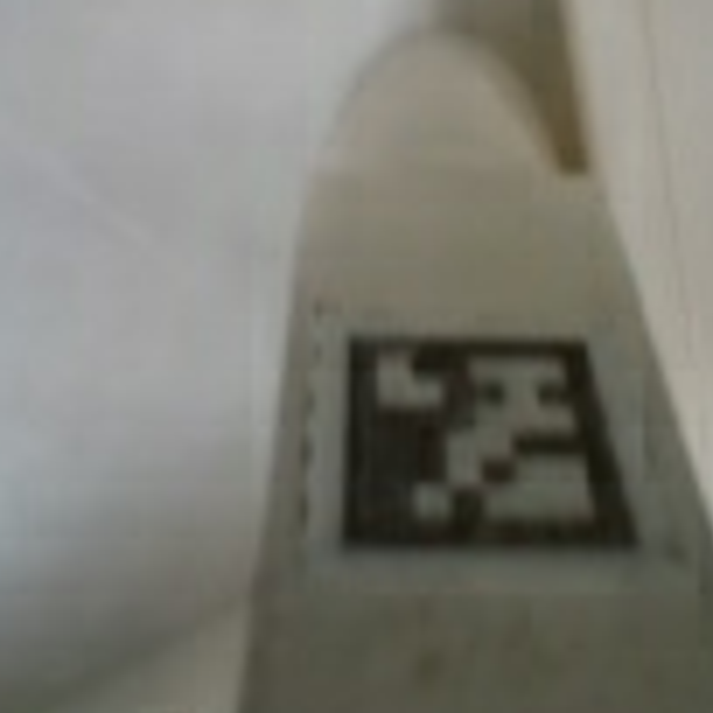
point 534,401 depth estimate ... 81 mm
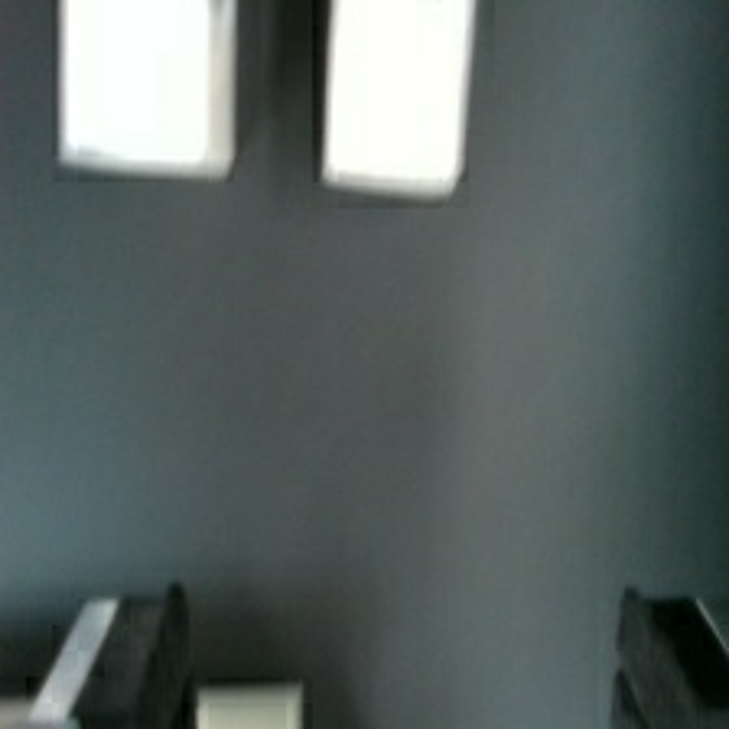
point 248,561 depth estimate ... 157 mm
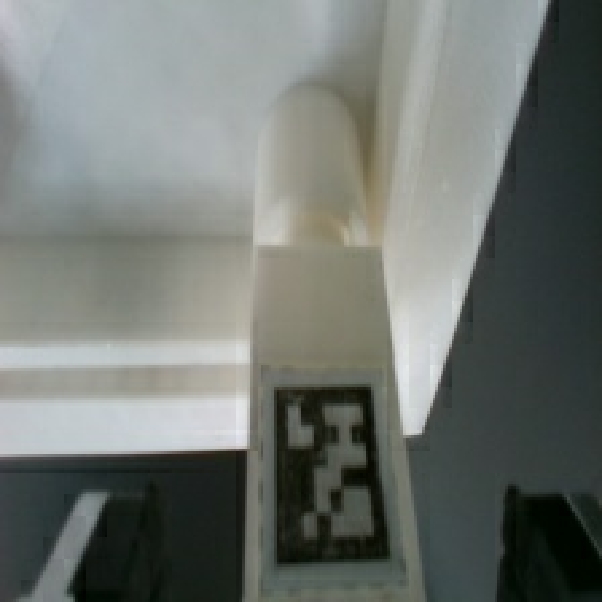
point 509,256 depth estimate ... 158 mm
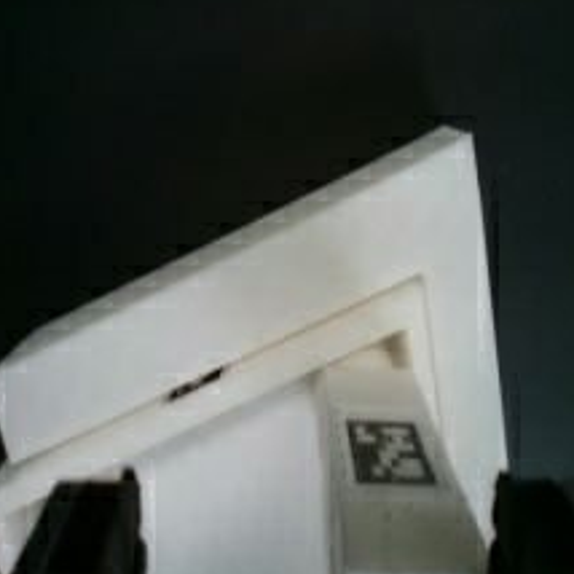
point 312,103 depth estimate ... 156 mm
